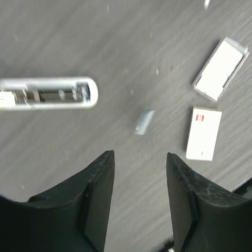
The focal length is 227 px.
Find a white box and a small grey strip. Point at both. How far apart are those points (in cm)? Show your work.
White box: pixel (204, 134), depth ≈ 24.2 cm
Small grey strip: pixel (145, 121), depth ≈ 25.2 cm
Difference across the image ≈ 6.5 cm
Depth difference = 25.2 − 24.2 = 1.0 cm
Straight-line distance = √(difference across the image² + depth difference²) = √(6.5² + 1.0²) = 6.6 cm
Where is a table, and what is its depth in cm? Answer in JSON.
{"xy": [52, 31], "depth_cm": 22.2}
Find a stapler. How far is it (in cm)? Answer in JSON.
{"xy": [47, 93], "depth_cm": 21.4}
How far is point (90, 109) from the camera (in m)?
0.247
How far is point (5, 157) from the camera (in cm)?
26.0
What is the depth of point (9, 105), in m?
0.212
